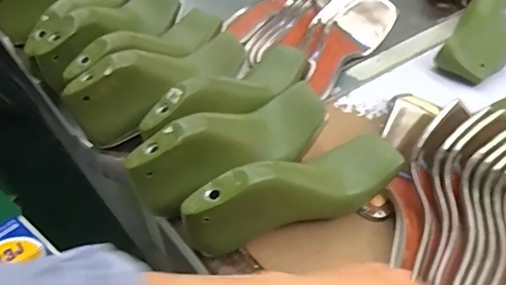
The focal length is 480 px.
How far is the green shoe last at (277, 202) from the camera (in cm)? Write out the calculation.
Edge pixels: (183, 226), (401, 155)
Actual size ≈ 23.7 cm
Size in pixels = √((401 − 183)² + (226 − 155)²) = 229 px
Depth = focal length × actual size ÷ size in pixels = 480 × 23.7 ÷ 229 = 49.7 cm
